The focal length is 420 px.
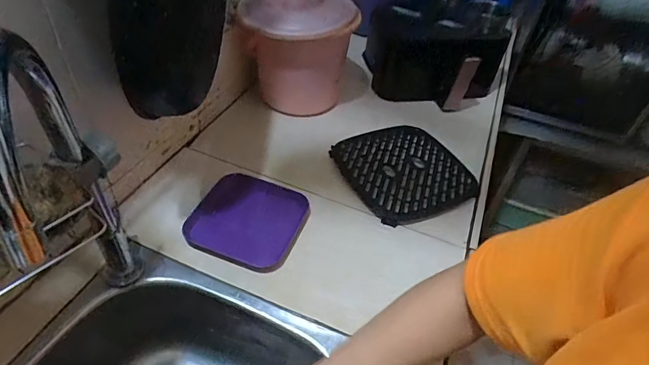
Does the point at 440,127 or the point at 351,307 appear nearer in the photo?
the point at 351,307

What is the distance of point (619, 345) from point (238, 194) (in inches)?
18.85

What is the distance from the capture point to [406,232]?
1.980ft

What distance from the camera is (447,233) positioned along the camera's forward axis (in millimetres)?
604

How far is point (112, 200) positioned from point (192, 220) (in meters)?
0.120

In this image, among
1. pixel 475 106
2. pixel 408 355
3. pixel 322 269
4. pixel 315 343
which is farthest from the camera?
pixel 475 106

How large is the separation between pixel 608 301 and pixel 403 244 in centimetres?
35.5

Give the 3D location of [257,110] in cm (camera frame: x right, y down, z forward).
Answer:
(-12.8, -13.7, 79.3)

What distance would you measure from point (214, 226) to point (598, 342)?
0.462 m

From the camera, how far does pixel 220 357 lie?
55.7 centimetres

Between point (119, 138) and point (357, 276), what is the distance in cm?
37.6

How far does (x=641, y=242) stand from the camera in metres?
0.212

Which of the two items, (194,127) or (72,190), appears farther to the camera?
(194,127)

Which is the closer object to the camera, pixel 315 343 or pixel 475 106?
pixel 315 343

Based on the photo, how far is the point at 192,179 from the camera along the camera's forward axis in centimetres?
65.0

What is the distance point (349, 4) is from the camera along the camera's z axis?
28.43 inches

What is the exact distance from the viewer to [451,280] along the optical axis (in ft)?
1.300

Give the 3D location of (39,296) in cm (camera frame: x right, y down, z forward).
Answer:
(-32.4, 13.0, 47.2)

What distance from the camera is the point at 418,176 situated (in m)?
0.668

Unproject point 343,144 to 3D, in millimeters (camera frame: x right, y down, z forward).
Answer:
(33, -66, 711)

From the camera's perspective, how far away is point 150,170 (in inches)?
24.77

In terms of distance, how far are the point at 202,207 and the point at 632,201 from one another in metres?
0.491

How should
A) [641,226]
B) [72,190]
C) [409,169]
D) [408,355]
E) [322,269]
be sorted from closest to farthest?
[641,226] < [72,190] < [408,355] < [322,269] < [409,169]
